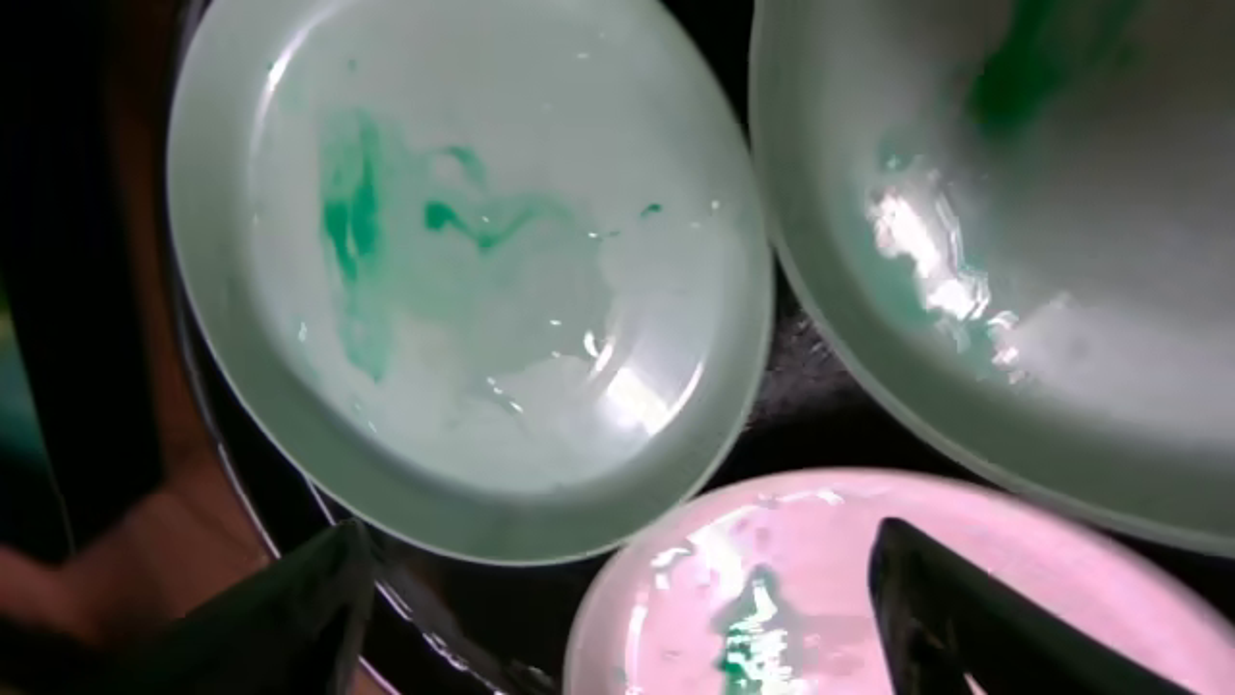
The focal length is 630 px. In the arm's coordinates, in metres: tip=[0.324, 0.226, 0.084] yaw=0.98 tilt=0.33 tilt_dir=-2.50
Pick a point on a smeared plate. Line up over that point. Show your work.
Smeared plate: pixel (464, 271)
Where the gripper would land: (706, 383)
Gap right in the picture: about -0.076 m
Gap up in the picture: about 0.025 m
Picture right, in the arm's axes = (cos(yaw), sin(yaw)) = (cos(0.98), sin(0.98)) = (0.557, 0.830)
Picture up, in the arm's axes = (-sin(yaw), cos(yaw)) = (-0.830, 0.557)
Move = gap right * picture right + gap up * picture up = -0.076 * (0.557, 0.830) + 0.025 * (-0.830, 0.557) = (-0.063, -0.049) m
Goal = tip + move = (0.324, 0.226) + (-0.063, -0.049) = (0.261, 0.177) m
Length of the move = sqrt((-0.063)^2 + (-0.049)^2) = 0.080 m
Lined up already (within 0.02 m)? 0.080 >= 0.02, so no
